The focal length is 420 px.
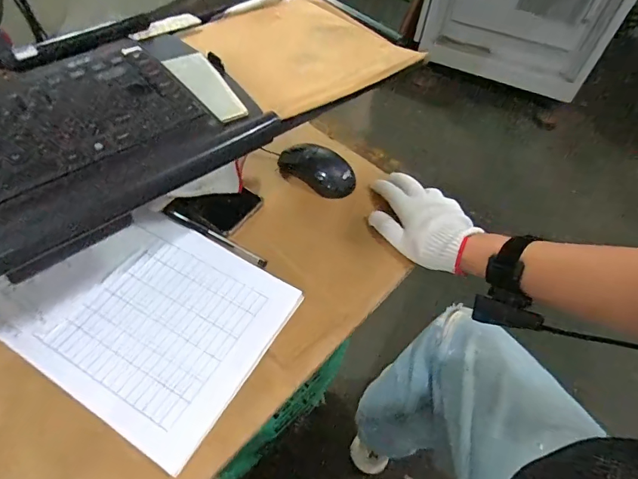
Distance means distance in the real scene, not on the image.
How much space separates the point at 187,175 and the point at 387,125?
32.2 cm

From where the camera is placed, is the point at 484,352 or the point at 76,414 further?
the point at 484,352

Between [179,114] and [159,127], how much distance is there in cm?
2.2

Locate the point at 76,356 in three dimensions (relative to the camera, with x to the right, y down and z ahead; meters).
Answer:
(-0.242, 0.116, 0.417)

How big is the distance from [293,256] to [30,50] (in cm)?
34.0

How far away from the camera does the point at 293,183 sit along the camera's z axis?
58.2 cm

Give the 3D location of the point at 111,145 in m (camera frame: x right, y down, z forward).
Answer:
(-0.157, -0.071, 0.317)

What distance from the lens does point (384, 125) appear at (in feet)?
1.871

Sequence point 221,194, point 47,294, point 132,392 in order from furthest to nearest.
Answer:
point 221,194 → point 47,294 → point 132,392

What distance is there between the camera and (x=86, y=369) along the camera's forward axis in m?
0.411

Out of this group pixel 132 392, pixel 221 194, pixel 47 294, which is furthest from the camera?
pixel 221 194

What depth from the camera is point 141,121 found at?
1.094ft

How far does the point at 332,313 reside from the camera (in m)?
0.485

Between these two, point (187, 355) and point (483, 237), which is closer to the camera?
point (187, 355)

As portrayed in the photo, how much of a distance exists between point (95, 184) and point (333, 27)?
0.347 metres

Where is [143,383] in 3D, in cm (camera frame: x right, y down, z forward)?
(-17.1, 13.9, 40.8)

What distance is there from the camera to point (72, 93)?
1.117 feet

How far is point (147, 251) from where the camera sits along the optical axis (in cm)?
49.3

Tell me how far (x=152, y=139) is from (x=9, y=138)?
3.94 inches

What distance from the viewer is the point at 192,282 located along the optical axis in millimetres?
474

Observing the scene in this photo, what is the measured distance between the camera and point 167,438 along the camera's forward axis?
0.382 metres

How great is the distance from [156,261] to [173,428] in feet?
0.613
